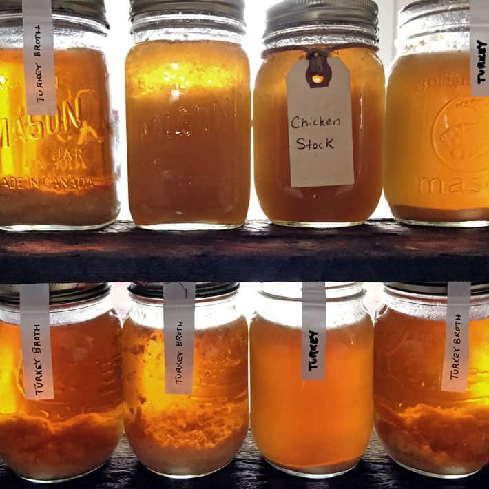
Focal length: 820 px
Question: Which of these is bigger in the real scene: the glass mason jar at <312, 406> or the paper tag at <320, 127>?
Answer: The glass mason jar.

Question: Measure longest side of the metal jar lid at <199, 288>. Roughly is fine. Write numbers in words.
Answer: Seven centimetres.

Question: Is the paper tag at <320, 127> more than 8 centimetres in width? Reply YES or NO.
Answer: NO.

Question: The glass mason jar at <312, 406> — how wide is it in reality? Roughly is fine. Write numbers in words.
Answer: Eight centimetres.

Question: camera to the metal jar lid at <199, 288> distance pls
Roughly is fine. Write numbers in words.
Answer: Fifty-three centimetres.

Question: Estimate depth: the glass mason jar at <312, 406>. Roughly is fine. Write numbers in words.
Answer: Fifty-four centimetres.

